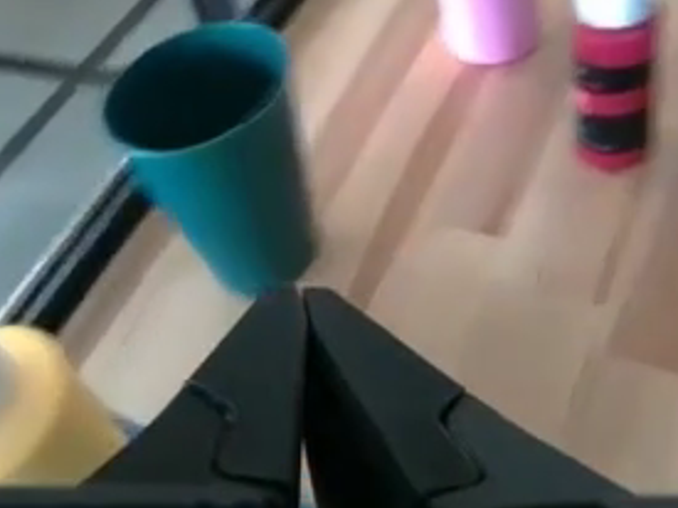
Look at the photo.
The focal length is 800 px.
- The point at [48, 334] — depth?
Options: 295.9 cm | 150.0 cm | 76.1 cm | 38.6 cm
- 38.6 cm
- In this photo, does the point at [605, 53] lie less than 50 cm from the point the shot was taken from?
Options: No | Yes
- Yes
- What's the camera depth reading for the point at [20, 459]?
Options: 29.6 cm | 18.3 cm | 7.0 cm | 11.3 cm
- 18.3 cm
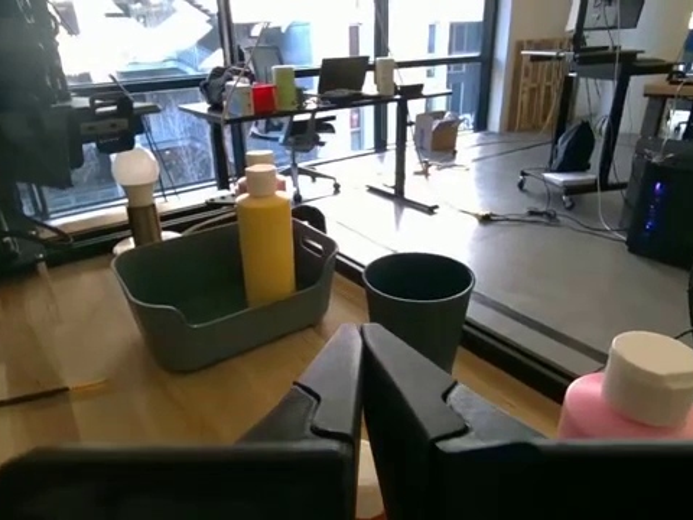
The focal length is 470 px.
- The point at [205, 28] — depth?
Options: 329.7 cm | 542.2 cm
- 329.7 cm
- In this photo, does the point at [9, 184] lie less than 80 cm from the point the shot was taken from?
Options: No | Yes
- Yes
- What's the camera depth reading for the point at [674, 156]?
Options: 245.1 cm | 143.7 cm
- 245.1 cm
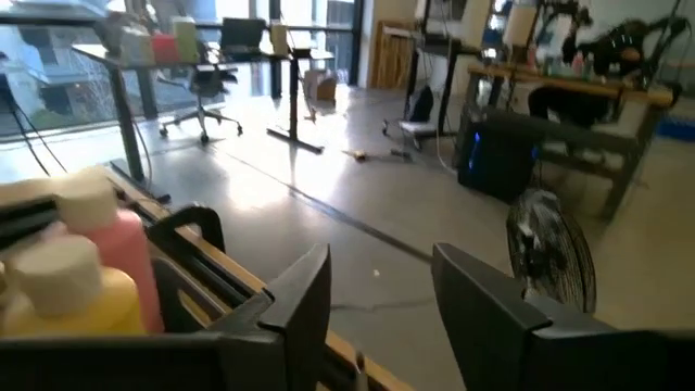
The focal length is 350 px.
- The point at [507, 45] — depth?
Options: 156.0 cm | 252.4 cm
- 252.4 cm
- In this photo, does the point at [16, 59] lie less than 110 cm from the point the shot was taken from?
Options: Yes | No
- No
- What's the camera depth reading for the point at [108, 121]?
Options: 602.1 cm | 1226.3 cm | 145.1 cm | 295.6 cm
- 295.6 cm
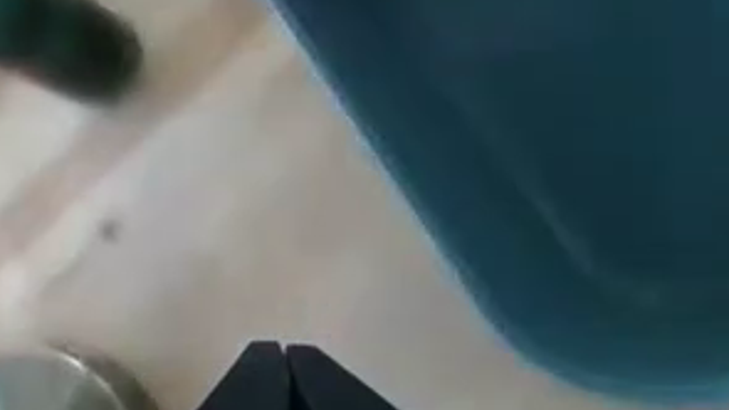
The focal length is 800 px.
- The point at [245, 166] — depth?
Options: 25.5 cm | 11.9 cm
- 25.5 cm
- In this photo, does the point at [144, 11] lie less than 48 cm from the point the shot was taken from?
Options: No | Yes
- Yes
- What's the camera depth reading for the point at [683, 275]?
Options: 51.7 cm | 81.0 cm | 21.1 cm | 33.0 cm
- 21.1 cm
